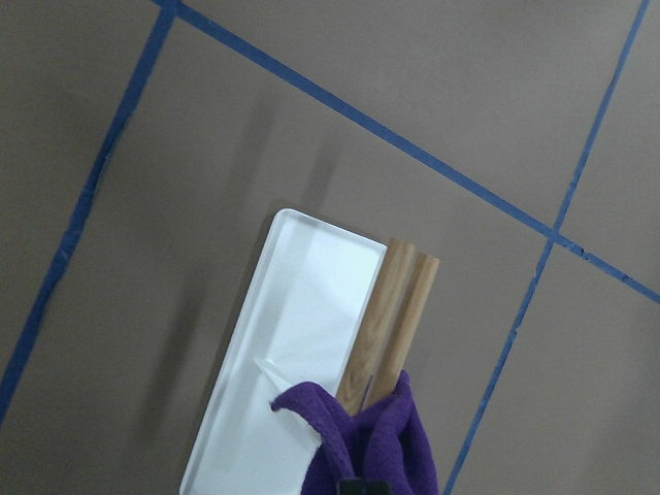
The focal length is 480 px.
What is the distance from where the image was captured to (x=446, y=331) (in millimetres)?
457

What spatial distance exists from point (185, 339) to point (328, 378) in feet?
0.415

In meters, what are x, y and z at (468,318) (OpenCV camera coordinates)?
(0.134, 0.066, 0.466)

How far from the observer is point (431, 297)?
44.5cm

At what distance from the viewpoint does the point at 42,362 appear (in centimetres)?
32.4

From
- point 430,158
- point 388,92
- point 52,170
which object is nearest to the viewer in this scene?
point 52,170

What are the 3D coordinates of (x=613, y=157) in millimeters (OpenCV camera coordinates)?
(302, -100, 512)

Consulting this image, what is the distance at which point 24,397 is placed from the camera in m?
0.323

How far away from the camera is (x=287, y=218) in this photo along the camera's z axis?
0.376 meters

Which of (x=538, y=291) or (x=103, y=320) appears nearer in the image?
(x=103, y=320)

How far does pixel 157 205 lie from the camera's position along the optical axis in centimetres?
33.9

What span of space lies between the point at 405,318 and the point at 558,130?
0.964 feet

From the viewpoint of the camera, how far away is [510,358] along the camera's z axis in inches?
19.51

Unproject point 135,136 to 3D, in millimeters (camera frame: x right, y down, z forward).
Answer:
(-133, -78, 327)

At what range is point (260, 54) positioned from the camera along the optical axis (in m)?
0.351

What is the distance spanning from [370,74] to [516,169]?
17.6cm

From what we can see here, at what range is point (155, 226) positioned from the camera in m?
0.340

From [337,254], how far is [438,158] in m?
0.127

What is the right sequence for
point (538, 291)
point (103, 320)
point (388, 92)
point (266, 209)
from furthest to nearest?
point (538, 291)
point (388, 92)
point (266, 209)
point (103, 320)

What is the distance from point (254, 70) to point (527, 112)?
0.266 meters

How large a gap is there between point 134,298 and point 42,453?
12.4 centimetres

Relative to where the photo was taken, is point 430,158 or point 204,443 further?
point 430,158

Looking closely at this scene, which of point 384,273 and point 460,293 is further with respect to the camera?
point 460,293
